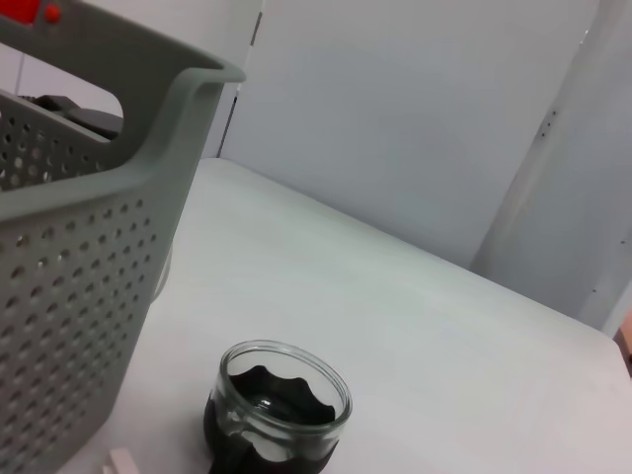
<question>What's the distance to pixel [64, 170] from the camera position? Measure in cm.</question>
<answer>Approximately 32.8cm</answer>
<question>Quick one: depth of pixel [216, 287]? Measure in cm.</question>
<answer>Approximately 49.1cm</answer>
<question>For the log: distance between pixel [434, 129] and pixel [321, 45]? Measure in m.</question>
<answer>Approximately 0.182m</answer>
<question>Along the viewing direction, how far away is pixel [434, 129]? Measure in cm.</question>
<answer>Approximately 77.4cm</answer>
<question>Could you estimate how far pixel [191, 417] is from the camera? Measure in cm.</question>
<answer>Approximately 34.1cm</answer>
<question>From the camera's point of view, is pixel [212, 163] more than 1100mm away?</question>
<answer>No</answer>
